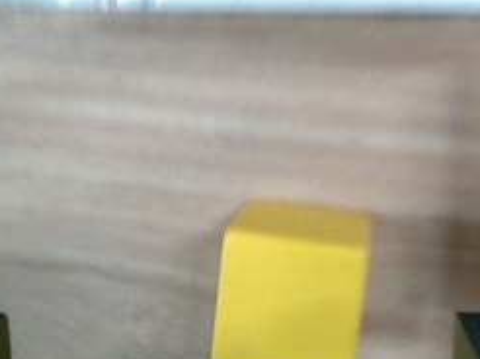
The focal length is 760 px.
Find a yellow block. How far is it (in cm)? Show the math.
Location: (293, 260)
Opposite edges: (220, 284), (363, 302)
Size in the image = √((363 − 220)² + (302 − 284)²) = 144 px
Real size ≈ 5.1 cm
Distance = focal length × real size ÷ size in the image = 760 × 5.1 ÷ 144 = 26.9 cm
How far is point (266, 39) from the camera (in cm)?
32.9
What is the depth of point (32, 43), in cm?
34.0
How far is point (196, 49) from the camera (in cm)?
33.4
